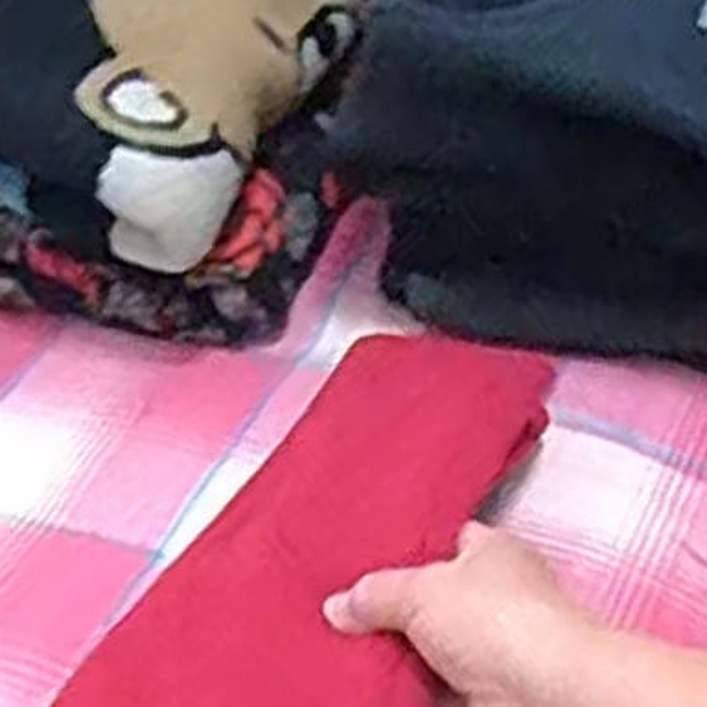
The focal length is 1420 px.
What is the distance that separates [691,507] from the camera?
25.32 inches

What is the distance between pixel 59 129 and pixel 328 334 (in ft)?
0.547

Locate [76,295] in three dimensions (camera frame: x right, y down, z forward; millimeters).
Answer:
(-146, -30, 769)

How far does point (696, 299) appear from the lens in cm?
67.2

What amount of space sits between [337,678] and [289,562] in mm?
74

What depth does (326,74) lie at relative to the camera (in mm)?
765

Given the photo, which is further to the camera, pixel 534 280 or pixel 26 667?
pixel 534 280

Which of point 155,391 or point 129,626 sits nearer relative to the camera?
point 129,626

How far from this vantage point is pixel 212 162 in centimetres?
68.7

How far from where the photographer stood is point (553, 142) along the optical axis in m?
0.641

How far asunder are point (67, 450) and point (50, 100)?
0.553 feet

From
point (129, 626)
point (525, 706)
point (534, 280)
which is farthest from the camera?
point (534, 280)

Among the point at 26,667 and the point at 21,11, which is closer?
the point at 26,667

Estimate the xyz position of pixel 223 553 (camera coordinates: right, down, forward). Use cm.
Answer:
(-5.4, 8.4, 59.7)

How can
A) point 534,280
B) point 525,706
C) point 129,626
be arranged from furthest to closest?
point 534,280 > point 129,626 > point 525,706

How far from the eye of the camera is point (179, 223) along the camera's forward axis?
0.681m

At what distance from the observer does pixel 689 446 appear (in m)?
0.688

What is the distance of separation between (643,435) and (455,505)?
163 mm

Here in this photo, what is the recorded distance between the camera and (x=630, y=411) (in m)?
0.694

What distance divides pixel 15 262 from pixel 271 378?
0.516 ft

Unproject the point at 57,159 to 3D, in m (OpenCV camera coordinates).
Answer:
(-0.138, -0.090, 0.686)

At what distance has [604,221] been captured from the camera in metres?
0.658

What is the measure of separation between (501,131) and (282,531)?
0.207m
